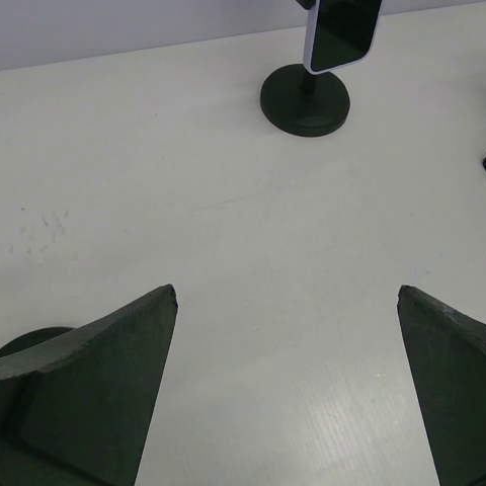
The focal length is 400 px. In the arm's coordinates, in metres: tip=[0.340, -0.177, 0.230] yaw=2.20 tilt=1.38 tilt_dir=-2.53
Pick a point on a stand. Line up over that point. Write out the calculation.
Stand: pixel (305, 103)
Going straight down, the gripper lands at: (260, 389)
Offset right in the picture ~ 0.040 m
Offset up in the picture ~ 0.325 m
Picture right, in the arm's axes = (cos(yaw), sin(yaw)) = (cos(2.20), sin(2.20)) = (-0.589, 0.808)
Picture up, in the arm's axes = (-sin(yaw), cos(yaw)) = (-0.808, -0.589)
Move = offset right * picture right + offset up * picture up = 0.040 * (-0.589, 0.808) + 0.325 * (-0.808, -0.589) = (-0.286, -0.159) m
New position = tip + move = (0.340, -0.177) + (-0.286, -0.159) = (0.054, -0.336) m
Distance to move = sqrt((-0.286)**2 + (-0.159)**2) = 0.327 m
Lined up already (within 0.02 m)? 0.327 >= 0.02, so no
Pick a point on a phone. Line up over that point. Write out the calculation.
Phone: pixel (341, 25)
Going straight down, the gripper lands at: (260, 389)
Offset right in the picture ~ 0.054 m
Offset up in the picture ~ 0.288 m
Picture right, in the arm's axes = (cos(yaw), sin(yaw)) = (cos(2.20), sin(2.20)) = (-0.589, 0.808)
Picture up, in the arm's axes = (-sin(yaw), cos(yaw)) = (-0.808, -0.589)
Move = offset right * picture right + offset up * picture up = 0.054 * (-0.589, 0.808) + 0.288 * (-0.808, -0.589) = (-0.265, -0.126) m
New position = tip + move = (0.340, -0.177) + (-0.265, -0.126) = (0.075, -0.303) m
Distance to move = sqrt((-0.265)**2 + (-0.126)**2) = 0.293 m
Lined up already (within 0.02 m)? 0.293 >= 0.02, so no
